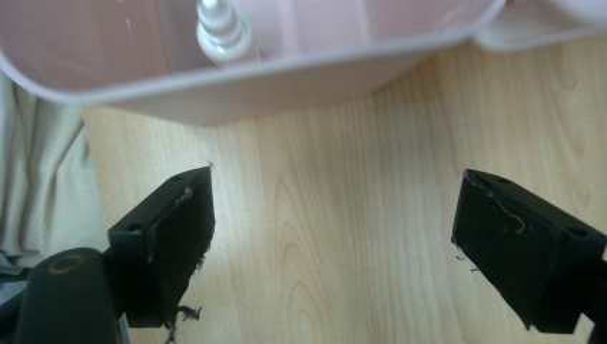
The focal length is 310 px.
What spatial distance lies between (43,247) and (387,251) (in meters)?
0.284

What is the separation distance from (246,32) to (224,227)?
13.2 centimetres

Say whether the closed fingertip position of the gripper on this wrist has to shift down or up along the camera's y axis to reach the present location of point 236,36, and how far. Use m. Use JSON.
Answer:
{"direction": "up", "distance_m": 0.073}

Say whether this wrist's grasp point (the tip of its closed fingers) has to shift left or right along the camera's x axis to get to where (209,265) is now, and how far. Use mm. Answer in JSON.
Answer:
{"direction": "left", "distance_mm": 76}

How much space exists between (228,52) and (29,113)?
0.604 feet

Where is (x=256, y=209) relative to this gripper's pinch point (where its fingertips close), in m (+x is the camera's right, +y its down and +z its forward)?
(-0.042, 0.021, 0.111)

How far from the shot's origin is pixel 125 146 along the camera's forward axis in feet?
0.708

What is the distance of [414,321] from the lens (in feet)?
0.776

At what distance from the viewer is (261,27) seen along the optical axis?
215mm

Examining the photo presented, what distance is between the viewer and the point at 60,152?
0.803ft

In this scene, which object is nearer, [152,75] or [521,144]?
[152,75]

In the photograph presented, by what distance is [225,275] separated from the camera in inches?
8.89

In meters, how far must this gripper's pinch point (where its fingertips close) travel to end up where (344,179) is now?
0.115

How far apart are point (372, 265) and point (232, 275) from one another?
104mm

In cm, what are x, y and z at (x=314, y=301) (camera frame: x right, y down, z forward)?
(0.8, 9.7, 23.1)

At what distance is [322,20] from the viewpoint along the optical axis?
21.7 cm

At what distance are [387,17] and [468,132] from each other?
0.102 meters

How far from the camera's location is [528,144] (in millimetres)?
232

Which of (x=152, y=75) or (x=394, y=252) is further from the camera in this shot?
(x=394, y=252)

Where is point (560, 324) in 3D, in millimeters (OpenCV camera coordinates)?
(55, 33, 67)

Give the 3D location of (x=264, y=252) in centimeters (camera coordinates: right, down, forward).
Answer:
(-2.8, 5.9, 22.6)

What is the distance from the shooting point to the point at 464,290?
0.237 meters

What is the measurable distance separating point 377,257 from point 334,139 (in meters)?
0.093

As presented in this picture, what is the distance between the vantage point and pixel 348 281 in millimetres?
231
